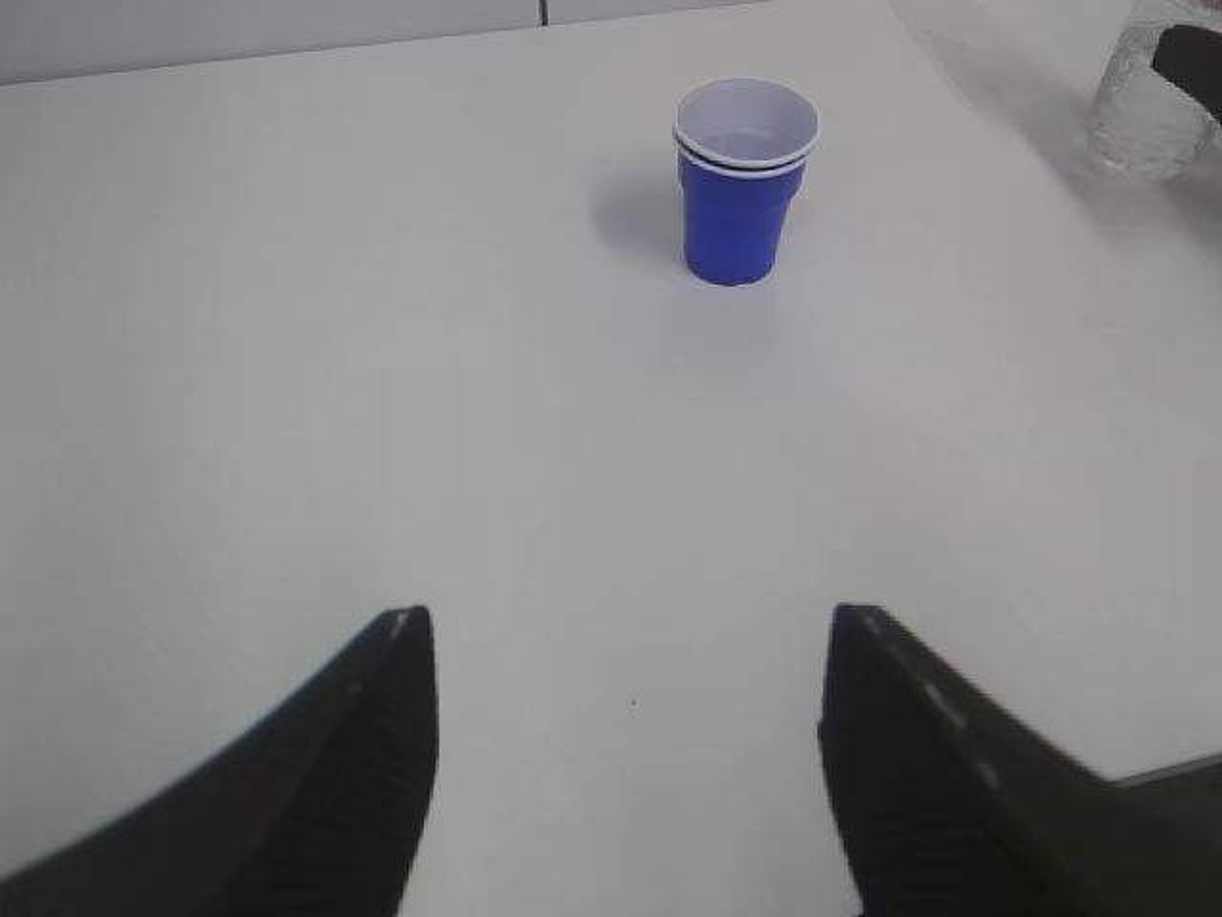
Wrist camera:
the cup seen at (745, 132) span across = 6 cm
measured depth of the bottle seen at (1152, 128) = 52 cm
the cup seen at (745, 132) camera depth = 49 cm
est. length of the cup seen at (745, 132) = 10 cm
